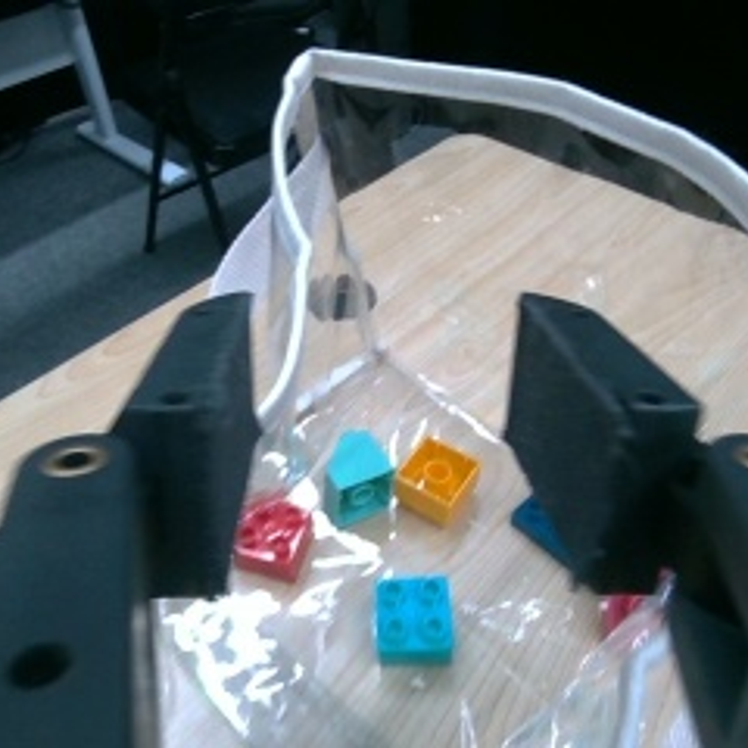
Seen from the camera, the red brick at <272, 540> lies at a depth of 31.0 cm.
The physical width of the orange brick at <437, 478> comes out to 3.4 cm.
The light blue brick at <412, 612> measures 3.2 cm across.
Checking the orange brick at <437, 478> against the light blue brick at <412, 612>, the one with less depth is the light blue brick.
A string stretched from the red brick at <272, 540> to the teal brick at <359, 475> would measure 5.0 cm.
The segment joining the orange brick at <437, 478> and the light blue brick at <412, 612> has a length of 7.5 cm.
